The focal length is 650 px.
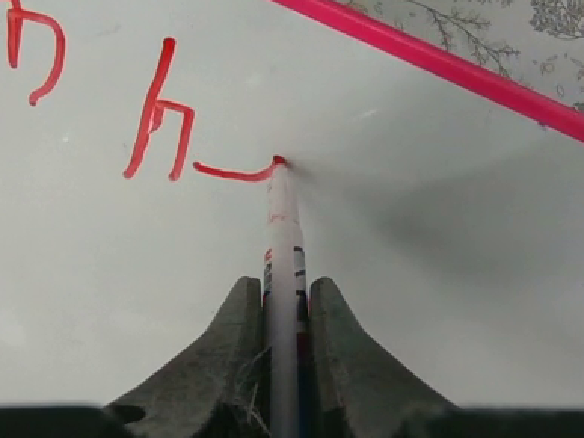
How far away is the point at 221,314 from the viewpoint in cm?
11.4

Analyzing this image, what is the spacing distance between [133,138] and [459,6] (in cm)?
28.5

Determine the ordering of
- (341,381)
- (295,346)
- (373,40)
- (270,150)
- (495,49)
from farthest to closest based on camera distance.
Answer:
(495,49)
(270,150)
(373,40)
(295,346)
(341,381)

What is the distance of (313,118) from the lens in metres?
0.19

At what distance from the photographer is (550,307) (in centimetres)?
19.5

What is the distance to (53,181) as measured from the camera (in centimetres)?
23.0

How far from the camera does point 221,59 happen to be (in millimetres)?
187

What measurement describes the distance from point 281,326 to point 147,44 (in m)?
0.11

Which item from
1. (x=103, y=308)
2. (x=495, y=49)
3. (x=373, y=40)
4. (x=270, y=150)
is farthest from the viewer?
(x=495, y=49)

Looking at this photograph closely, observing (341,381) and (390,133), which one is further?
(390,133)

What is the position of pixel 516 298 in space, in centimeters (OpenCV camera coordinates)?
(6.8, 2.4, 19.7)

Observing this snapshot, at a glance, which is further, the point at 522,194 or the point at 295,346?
the point at 522,194

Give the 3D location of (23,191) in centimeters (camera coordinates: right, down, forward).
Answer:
(-9.8, -1.0, 23.7)

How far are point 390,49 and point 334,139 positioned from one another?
31 millimetres

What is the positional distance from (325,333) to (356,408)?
0.03 metres

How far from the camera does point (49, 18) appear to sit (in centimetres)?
19.8

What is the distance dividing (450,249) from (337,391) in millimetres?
122

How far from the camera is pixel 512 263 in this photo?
7.55 inches

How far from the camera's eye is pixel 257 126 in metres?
0.19

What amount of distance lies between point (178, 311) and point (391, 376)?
166mm

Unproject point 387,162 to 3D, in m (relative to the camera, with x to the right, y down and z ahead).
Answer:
(0.027, -0.016, 0.187)

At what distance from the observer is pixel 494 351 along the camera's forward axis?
8.25 inches

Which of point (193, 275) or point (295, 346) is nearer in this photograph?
point (295, 346)
